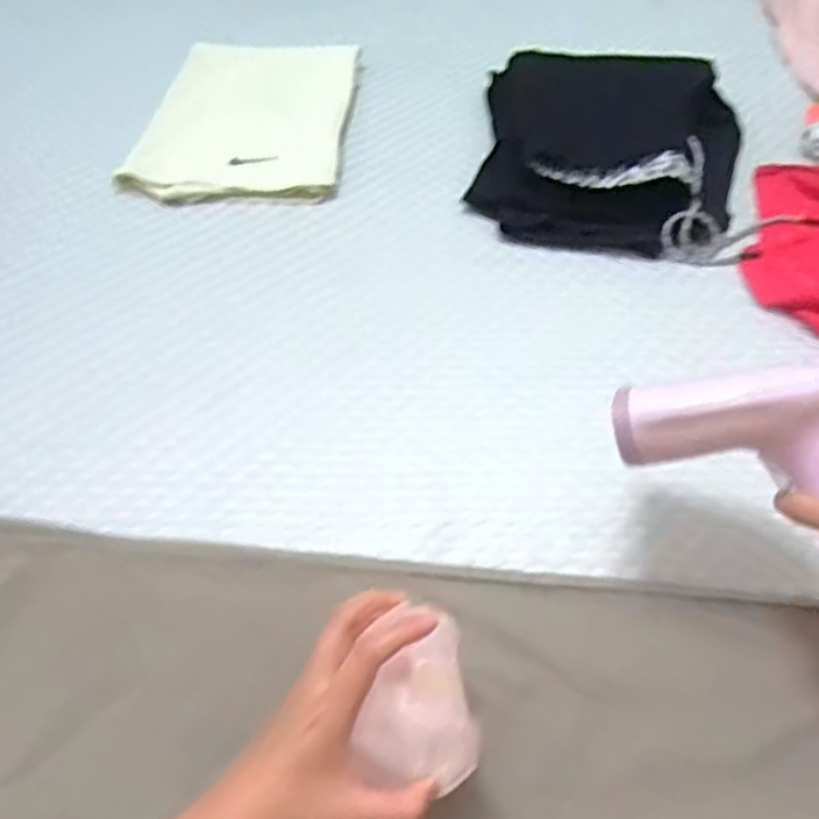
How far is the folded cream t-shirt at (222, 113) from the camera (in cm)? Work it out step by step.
Edges: (113, 173), (338, 176)
True size ≈ 28.3 cm
Apparent size = √((338 - 113)² + (176 - 173)²) = 225 px
Focal length ≈ 730 px
Distance = focal length · true size / apparent size = 730 · 28.3 / 225 = 91.8 cm
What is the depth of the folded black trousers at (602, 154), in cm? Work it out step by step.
Edges: (468, 187), (731, 185)
True size ≈ 29.8 cm
Apparent size = √((731 - 468)² + (187 - 185)²) = 263 px
Distance = focal length · true size / apparent size = 730 · 29.8 / 263 = 82.7 cm
